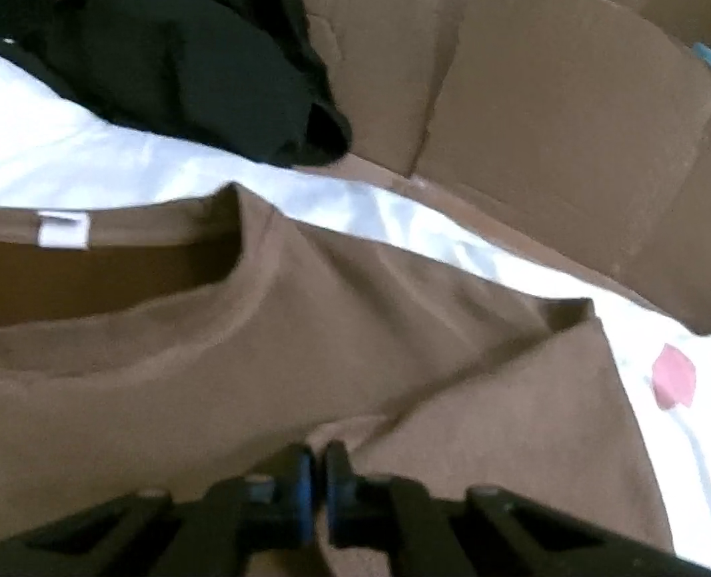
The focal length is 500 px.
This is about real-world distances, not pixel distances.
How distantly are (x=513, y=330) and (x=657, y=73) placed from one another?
0.906ft

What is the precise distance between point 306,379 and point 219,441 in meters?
0.044

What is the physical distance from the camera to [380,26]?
387 mm

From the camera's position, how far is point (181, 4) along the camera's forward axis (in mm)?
322

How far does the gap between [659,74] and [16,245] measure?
45.8 cm

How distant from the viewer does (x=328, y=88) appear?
42.6 cm

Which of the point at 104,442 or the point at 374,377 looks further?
the point at 374,377

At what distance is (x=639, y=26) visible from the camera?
304 mm

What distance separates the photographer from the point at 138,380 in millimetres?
166

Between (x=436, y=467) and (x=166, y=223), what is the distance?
0.172 metres

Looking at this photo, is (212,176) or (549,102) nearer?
(212,176)

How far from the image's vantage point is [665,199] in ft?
1.203

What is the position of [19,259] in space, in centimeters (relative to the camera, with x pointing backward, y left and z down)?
(-19.2, 15.7, -1.8)

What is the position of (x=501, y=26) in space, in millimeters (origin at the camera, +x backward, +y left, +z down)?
(-349, -123, -216)

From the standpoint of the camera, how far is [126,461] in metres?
0.141

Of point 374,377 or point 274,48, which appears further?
point 274,48

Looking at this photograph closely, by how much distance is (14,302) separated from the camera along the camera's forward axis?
17.2 centimetres
